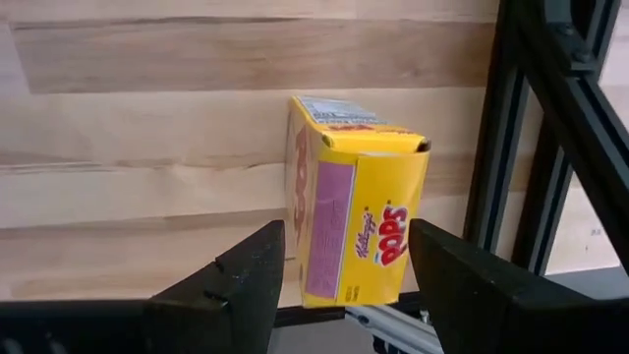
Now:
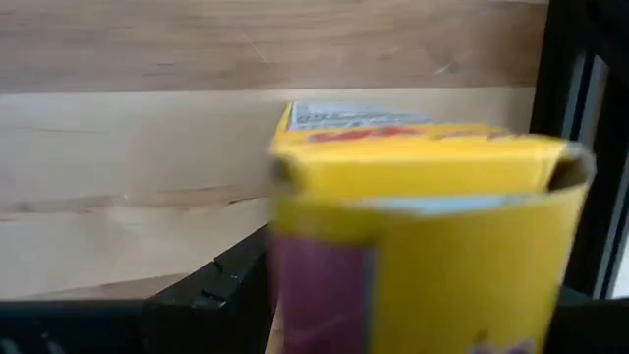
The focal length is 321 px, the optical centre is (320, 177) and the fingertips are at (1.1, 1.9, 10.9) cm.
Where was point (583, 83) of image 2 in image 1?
[516, 86]
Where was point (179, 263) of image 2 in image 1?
[216, 205]
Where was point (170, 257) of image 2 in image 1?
[210, 201]
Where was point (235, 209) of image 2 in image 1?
[254, 171]
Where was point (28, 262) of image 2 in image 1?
[122, 198]
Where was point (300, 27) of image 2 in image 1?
[299, 46]
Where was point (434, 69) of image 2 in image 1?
[400, 74]
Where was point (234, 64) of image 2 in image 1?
[254, 72]
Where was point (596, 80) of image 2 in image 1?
[526, 85]
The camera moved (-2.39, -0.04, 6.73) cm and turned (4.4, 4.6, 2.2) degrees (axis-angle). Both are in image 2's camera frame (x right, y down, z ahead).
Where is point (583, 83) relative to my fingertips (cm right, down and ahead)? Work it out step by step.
Match in image 1: (516, 86)
Lens distortion: small
Corrected for the turn = (516, 86) rotated by (-4.4, -4.6, -2.2) degrees = (476, 109)
Disparity in x = 476 - 583 = -107 px
Pixels from centre = 476 - 320 = 156 px
Depth = (focal length * move right - pixels from centre * move ahead) / disparity = (321 * (-2.39) - 156 * 6.73) / (-107) = (-767.19 - 1049.88) / (-107) = -1817.07 / (-107) = 17.0 cm
Right of the camera ~ 14.1 cm
Down from the camera ~ -5.1 cm
Offset = (right, down, depth) - fingertips = (14.1, -5.1, 17.0) - (1.1, 1.9, 10.9) = (13.0, -7.0, 6.1) cm
Would closing now pinch that exact spot? no
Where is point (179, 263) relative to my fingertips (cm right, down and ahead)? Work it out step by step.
Match in image 1: (216, 205)
Lens distortion: small
Corrected for the turn = (216, 205) rotated by (-4.4, -4.6, -2.2) degrees = (187, 236)
Disparity in y = 236 - 263 = -27 px
Pixels from centre = 236 - 177 = 59 px
Depth = (focal length * move down - pixels from centre * move ahead) / disparity = (321 * (-0.04) - 59 * 6.73) / (-27) = (-12.84 - 397.07) / (-27) = -409.91 / (-27) = 15.2 cm
Right of the camera = (x - centre x) * depth / focal length = (179 - 320) * 15.2 / 321 = -6.7 cm
Down from the camera = (y - centre y) * depth / focal length = (263 - 177) * 15.2 / 321 = 4.1 cm
Offset = (right, down, depth) - fingertips = (-6.7, 4.1, 15.2) - (1.1, 1.9, 10.9) = (-7.8, 2.2, 4.3) cm
Would closing now pinch that exact spot? no
